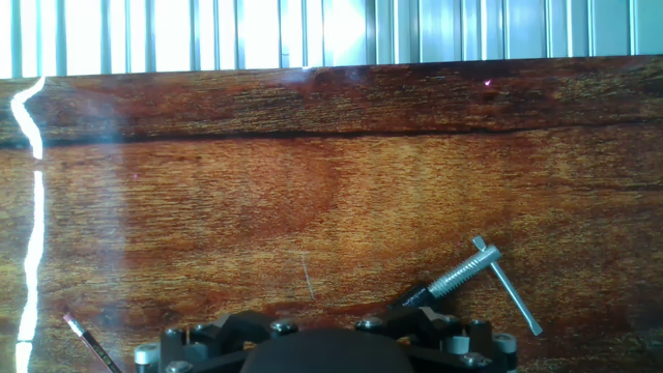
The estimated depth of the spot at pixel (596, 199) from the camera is 42.7 centimeters.
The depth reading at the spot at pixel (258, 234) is 42.4 centimeters.
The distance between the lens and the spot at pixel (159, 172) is 42.2 centimeters.
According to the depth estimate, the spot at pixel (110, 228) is 42.0 centimeters from the camera.
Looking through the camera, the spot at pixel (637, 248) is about 42.7 centimeters away.
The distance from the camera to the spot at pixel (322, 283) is 42.4 centimeters.
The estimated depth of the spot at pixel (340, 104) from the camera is 42.5 centimeters.
